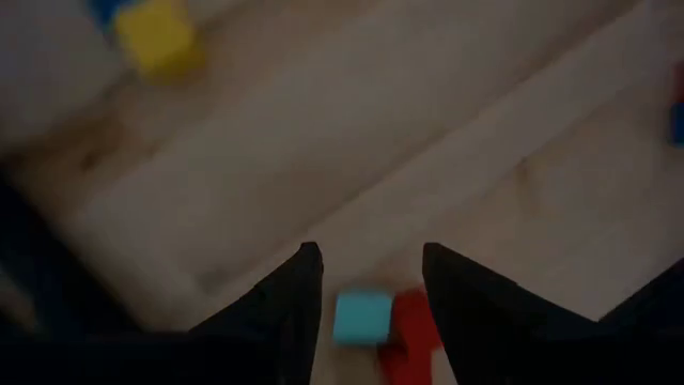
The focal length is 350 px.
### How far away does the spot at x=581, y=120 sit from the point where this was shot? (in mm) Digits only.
239

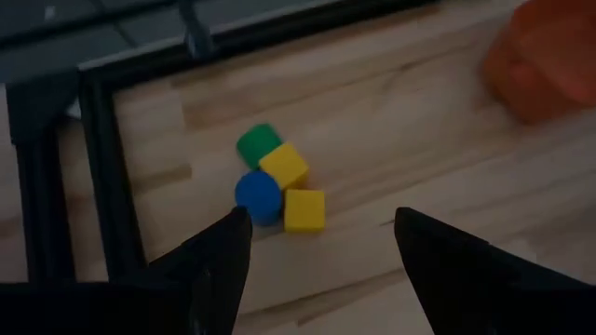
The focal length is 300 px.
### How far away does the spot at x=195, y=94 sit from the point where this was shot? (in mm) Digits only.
272

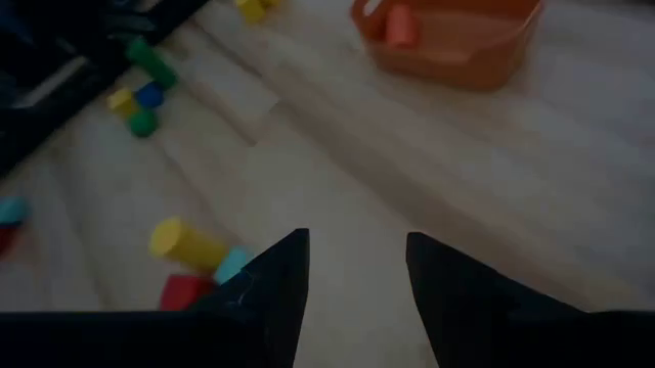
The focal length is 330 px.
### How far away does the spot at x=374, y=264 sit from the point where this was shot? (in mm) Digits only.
250

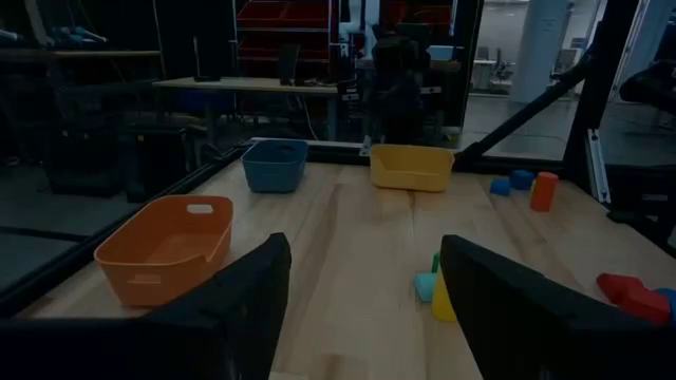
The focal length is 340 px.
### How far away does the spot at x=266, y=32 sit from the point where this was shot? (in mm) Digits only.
3089

